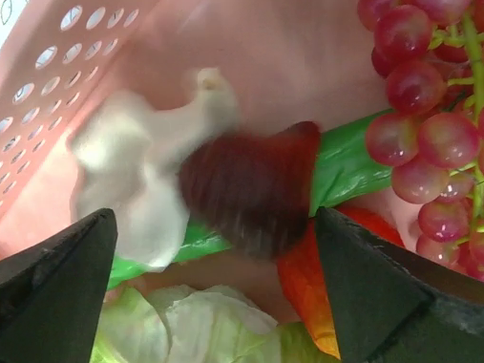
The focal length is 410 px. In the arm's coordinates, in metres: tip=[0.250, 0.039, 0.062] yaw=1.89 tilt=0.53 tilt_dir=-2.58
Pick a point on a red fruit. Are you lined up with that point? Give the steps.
Red fruit: pixel (244, 176)
Going straight down, the gripper lands at: (214, 217)
Gap right in the image ≈ 0.010 m
Gap up in the image ≈ 0.015 m
Image right, in the arm's axes = (cos(yaw), sin(yaw)) = (cos(1.89), sin(1.89)) = (-0.314, 0.949)
Image up, in the arm's axes = (-sin(yaw), cos(yaw)) = (-0.949, -0.314)
Move = gap right × image right + gap up × image up = 0.010 × (-0.314, 0.949) + 0.015 × (-0.949, -0.314) = (-0.017, 0.005) m
Goal = tip + move = (0.250, 0.039) + (-0.017, 0.005) = (0.233, 0.044) m
Distance to move = √((-0.017)² + 0.005²) = 0.018 m
Lined up (within 0.02 m)? 0.018 < 0.02, so yes
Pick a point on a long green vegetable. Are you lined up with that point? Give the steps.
Long green vegetable: pixel (348, 176)
Going straight down, the gripper lands at: (214, 217)
Gap right in the image ≈ 0.051 m
Gap up in the image ≈ 0.005 m
Image right, in the arm's axes = (cos(yaw), sin(yaw)) = (cos(1.89), sin(1.89)) = (-0.314, 0.949)
Image up, in the arm's axes = (-sin(yaw), cos(yaw)) = (-0.949, -0.314)
Move = gap right × image right + gap up × image up = 0.051 × (-0.314, 0.949) + 0.005 × (-0.949, -0.314) = (-0.021, 0.047) m
Goal = tip + move = (0.250, 0.039) + (-0.021, 0.047) = (0.229, 0.086) m
Distance to move = √((-0.021)² + 0.047²) = 0.051 m
Lined up (within 0.02 m)? 0.051 ≥ 0.02, so no
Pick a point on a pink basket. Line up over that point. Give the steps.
Pink basket: pixel (143, 11)
Going straight down, the gripper lands at: (214, 217)
Gap right in the image ≈ -0.037 m
Gap up in the image ≈ 0.070 m
Image right, in the arm's axes = (cos(yaw), sin(yaw)) = (cos(1.89), sin(1.89)) = (-0.314, 0.949)
Image up, in the arm's axes = (-sin(yaw), cos(yaw)) = (-0.949, -0.314)
Move = gap right × image right + gap up × image up = -0.037 × (-0.314, 0.949) + 0.070 × (-0.949, -0.314) = (-0.055, -0.057) m
Goal = tip + move = (0.250, 0.039) + (-0.055, -0.057) = (0.195, -0.018) m
Distance to move = √((-0.055)² + (-0.057)²) = 0.079 m
Lined up already (within 0.02 m)? 0.079 ≥ 0.02, so no
